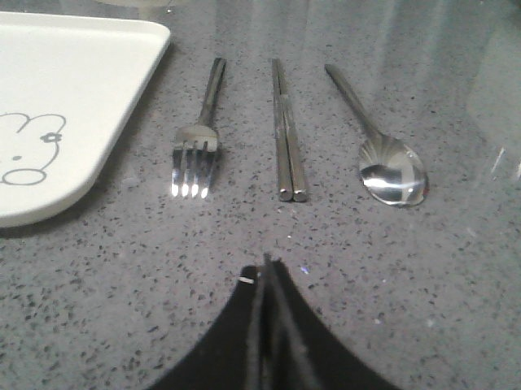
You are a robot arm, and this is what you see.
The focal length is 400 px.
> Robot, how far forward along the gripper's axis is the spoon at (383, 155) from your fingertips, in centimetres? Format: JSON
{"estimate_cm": 12.7}
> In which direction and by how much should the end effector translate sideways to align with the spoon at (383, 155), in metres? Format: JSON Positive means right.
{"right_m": 0.069}
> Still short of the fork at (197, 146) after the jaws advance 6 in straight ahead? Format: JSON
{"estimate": false}
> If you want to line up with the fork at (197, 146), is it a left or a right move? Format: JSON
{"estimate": "left"}
